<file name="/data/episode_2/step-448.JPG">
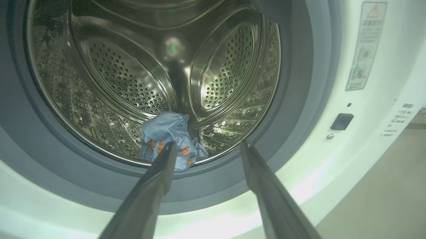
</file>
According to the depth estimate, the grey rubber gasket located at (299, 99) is 0.17 meters from the camera.
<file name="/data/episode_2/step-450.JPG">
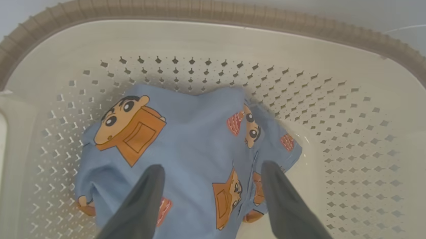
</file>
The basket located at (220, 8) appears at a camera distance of 0.18 meters.
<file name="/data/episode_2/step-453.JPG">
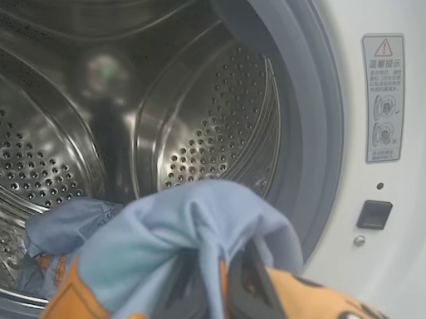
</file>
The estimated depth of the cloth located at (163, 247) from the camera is 0.09 meters.
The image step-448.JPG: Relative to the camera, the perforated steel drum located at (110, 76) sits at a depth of 0.45 meters.
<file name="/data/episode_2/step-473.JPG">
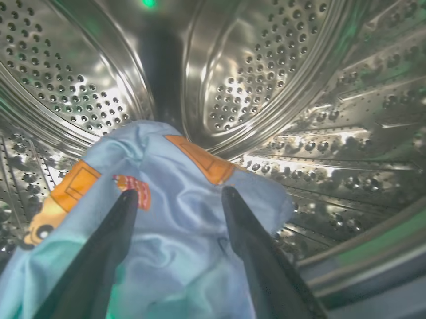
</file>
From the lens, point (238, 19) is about 0.27 meters away.
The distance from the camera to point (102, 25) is 0.24 meters.
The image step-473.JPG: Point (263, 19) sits 0.28 meters from the camera.
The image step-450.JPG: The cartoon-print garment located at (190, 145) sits 0.21 meters from the camera.
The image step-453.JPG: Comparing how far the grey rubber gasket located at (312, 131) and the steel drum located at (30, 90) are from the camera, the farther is the steel drum.
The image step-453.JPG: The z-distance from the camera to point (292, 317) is 0.08 meters.
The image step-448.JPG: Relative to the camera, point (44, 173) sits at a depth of 0.16 meters.
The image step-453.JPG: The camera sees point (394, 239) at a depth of 0.29 meters.
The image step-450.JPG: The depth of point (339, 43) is 0.19 meters.
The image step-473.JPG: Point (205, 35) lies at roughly 0.27 meters from the camera.
